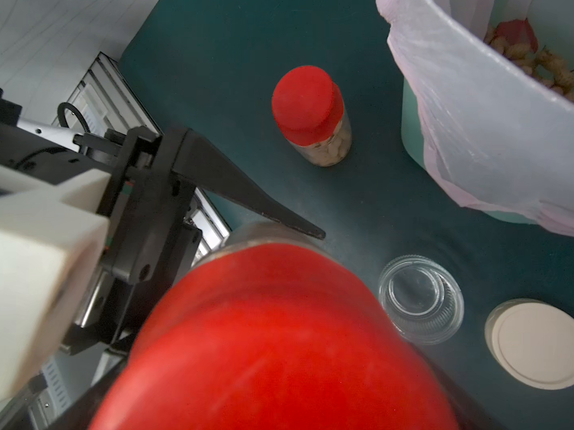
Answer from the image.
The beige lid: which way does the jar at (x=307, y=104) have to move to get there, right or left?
right
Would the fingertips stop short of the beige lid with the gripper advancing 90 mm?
yep
